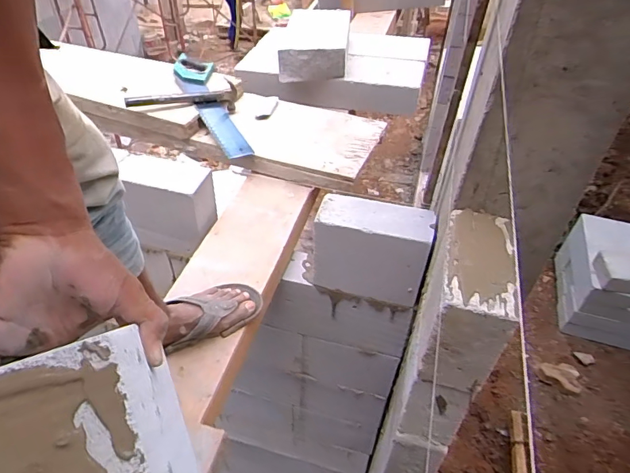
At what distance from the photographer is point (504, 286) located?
0.598 m

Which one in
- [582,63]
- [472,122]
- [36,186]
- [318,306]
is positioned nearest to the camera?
[36,186]

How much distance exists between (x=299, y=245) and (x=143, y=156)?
0.400 m

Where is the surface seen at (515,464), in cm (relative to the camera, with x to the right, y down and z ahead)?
(90.6, 102.9, 202.0)

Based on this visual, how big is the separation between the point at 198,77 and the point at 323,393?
39.69 inches

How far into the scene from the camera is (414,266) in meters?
0.888

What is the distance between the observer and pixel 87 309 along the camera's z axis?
1.041ft

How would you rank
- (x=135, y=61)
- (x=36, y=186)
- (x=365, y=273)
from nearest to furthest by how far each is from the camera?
(x=36, y=186) → (x=365, y=273) → (x=135, y=61)

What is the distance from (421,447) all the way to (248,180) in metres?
0.724

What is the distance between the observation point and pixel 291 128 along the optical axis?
128.3 cm

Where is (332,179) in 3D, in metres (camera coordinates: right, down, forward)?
(0.043, -0.140, 1.094)

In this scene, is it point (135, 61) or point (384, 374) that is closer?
point (384, 374)

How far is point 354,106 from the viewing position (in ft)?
4.587

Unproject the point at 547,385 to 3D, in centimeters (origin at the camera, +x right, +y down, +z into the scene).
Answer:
(119.3, 76.5, 229.0)

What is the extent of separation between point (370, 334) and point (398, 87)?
2.422 ft

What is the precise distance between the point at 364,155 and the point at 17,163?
940 millimetres

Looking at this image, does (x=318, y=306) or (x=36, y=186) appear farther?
(x=318, y=306)

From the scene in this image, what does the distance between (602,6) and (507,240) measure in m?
0.331

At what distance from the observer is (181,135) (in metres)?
1.194

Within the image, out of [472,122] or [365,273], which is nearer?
[472,122]

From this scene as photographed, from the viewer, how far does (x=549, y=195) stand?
2.186ft

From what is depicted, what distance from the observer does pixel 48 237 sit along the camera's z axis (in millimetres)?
291

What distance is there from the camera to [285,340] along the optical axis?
3.893 feet
